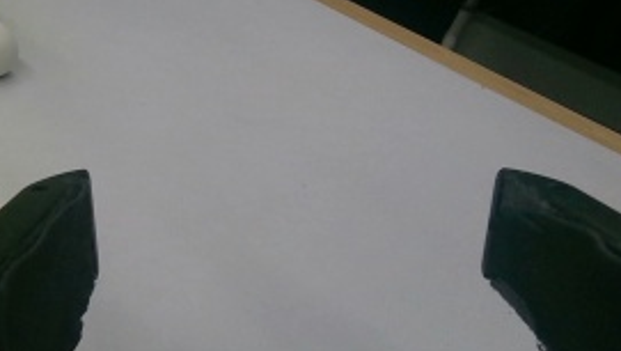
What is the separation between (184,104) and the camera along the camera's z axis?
0.255m

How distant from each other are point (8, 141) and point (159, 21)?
0.149 metres

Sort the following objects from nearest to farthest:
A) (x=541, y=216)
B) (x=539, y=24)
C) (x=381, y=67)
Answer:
(x=541, y=216), (x=381, y=67), (x=539, y=24)

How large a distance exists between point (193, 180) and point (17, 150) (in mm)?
74

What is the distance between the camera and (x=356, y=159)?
270 millimetres

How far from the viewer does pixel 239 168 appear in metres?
0.231

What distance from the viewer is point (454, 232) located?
253 millimetres

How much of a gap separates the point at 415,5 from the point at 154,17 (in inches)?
55.33

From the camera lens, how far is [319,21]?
0.395 m

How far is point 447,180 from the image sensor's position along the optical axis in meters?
0.285

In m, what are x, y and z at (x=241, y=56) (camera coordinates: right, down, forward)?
(-0.044, -0.076, 0.313)

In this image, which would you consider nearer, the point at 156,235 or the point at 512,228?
the point at 512,228

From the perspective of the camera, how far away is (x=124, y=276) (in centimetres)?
16.8

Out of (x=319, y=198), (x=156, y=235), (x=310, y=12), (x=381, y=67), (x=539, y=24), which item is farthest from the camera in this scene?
(x=539, y=24)

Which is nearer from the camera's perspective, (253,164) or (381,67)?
(253,164)

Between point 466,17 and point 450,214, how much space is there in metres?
1.454

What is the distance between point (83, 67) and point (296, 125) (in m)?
0.118

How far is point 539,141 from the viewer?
36.1 centimetres

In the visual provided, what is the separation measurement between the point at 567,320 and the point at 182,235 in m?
0.141

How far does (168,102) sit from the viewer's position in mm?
252

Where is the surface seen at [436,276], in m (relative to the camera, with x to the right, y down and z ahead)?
(0.053, 0.043, 0.225)

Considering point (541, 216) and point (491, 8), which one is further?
point (491, 8)

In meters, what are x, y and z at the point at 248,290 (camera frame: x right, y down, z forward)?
(-0.023, 0.042, 0.183)
